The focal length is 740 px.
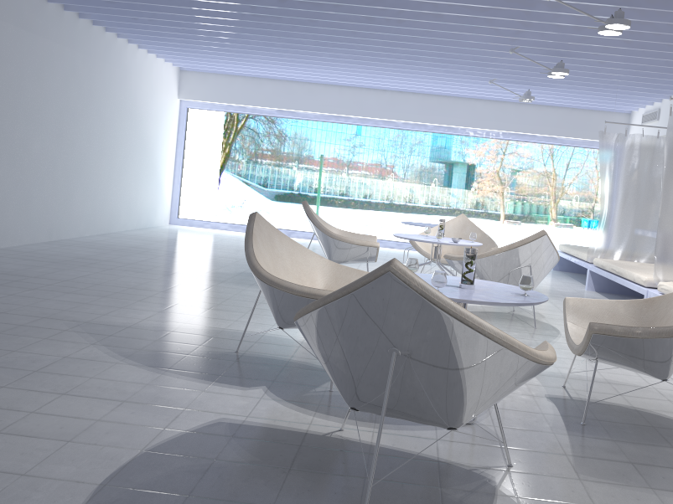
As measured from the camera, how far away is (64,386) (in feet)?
10.4

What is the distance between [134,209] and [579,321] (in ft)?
25.9

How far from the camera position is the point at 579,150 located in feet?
42.3

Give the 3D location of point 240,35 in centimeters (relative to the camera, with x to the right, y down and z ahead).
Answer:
(-109, -245, 840)

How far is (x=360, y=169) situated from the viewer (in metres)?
13.3

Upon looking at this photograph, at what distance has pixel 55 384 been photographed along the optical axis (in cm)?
317

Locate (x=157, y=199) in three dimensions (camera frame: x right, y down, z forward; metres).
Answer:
(-2.71, -0.80, 11.42)

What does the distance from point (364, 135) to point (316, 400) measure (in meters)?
10.4

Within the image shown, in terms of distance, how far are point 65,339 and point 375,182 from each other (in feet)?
32.0

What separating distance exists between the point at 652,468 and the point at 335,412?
1.26 m

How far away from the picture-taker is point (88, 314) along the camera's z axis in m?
4.62

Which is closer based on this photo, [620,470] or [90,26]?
[620,470]

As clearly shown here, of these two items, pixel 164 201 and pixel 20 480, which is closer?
pixel 20 480

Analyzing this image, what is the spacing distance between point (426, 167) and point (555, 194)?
2338 mm

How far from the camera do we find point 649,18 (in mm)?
5607

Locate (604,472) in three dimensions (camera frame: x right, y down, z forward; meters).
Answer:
(0.98, 0.81, 2.71)

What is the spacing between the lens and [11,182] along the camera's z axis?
7.30 m

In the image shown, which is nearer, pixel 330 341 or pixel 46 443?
pixel 330 341

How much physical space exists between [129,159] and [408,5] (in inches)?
209

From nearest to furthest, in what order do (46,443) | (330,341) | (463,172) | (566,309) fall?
(330,341) < (46,443) < (566,309) < (463,172)

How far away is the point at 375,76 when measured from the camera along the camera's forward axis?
33.9ft

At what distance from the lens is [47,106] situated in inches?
307

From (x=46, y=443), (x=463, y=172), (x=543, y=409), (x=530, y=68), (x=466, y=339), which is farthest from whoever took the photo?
(x=463, y=172)
